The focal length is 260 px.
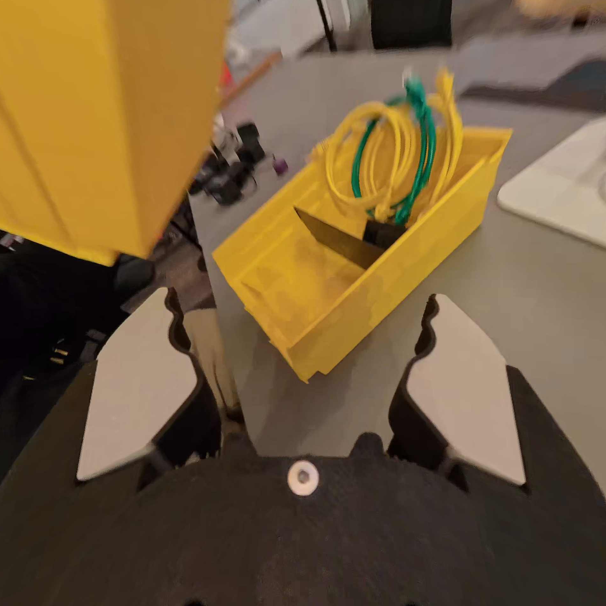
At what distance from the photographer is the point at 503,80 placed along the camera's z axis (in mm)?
440

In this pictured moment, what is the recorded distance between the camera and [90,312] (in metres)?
0.442

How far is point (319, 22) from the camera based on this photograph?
390.7 cm

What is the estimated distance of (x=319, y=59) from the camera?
41.38 inches

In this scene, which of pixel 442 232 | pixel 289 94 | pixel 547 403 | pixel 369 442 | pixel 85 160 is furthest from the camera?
pixel 289 94

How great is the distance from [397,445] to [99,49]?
1.005 feet

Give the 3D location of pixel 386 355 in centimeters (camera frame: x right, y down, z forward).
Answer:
(9.1, 5.7, 27.9)

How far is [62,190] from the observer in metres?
0.150

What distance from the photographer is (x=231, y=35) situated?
360.4 centimetres

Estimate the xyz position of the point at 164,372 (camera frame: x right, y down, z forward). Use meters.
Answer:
(-0.040, 0.020, 0.075)

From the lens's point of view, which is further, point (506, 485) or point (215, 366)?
point (215, 366)

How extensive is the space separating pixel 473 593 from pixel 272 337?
0.218 meters

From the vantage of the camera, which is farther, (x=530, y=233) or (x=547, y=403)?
(x=530, y=233)

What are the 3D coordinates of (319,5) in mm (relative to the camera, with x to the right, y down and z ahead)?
(88, -1559, 1338)

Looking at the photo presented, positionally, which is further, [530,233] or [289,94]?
[289,94]

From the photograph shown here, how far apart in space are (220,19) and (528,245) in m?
0.344

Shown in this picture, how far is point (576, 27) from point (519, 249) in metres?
1.762

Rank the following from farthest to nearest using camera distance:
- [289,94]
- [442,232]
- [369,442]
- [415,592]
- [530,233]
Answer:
[289,94], [530,233], [442,232], [369,442], [415,592]

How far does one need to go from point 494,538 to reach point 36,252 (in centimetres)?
52.1

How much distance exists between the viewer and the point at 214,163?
0.852m

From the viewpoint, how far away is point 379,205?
322 mm

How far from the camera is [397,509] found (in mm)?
45

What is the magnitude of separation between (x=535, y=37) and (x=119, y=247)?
762 mm
